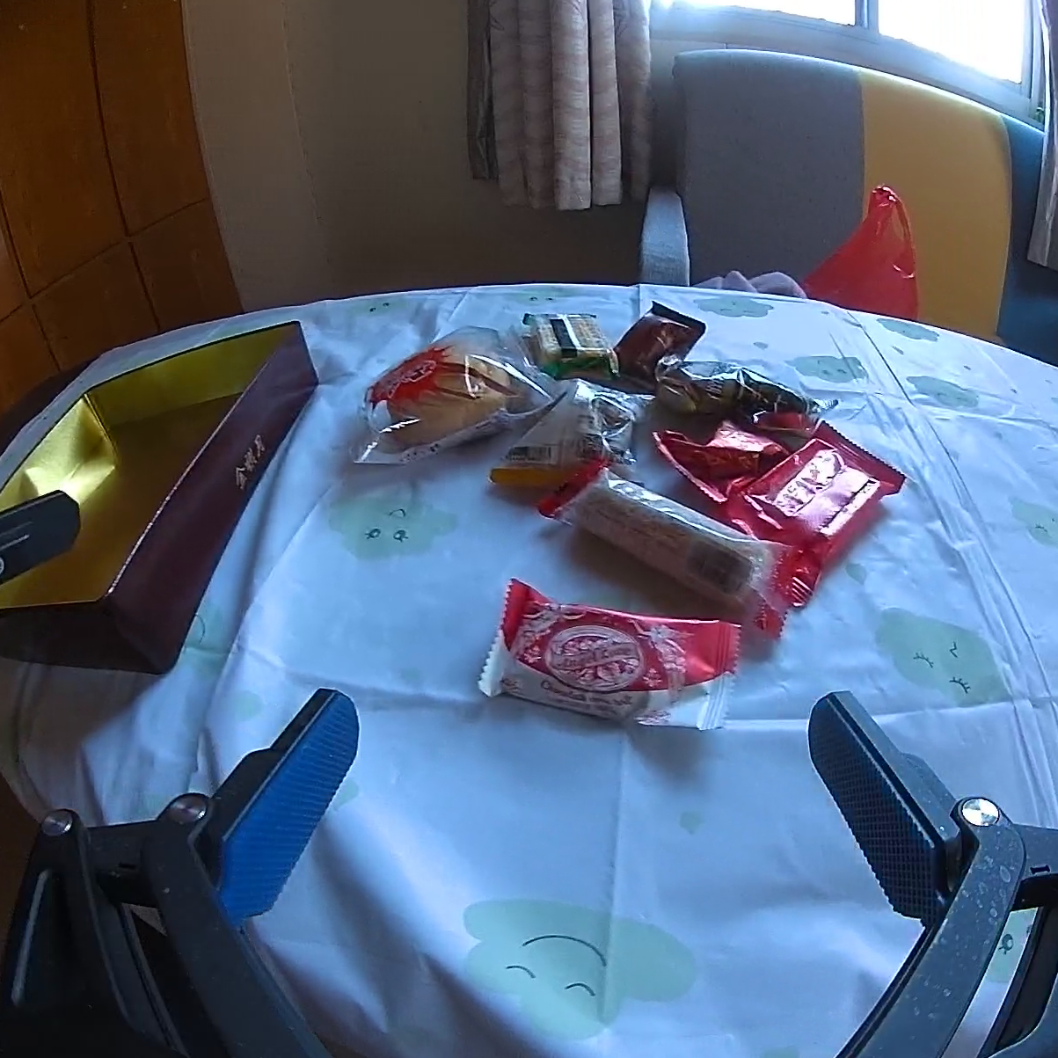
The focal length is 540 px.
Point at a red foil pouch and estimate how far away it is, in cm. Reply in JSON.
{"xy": [574, 657], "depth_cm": 19.1}
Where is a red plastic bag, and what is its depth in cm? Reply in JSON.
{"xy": [867, 275], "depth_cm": 61.5}
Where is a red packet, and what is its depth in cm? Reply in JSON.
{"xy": [823, 494], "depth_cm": 25.4}
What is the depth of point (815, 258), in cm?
94.2
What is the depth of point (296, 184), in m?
1.223
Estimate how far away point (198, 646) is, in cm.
20.9
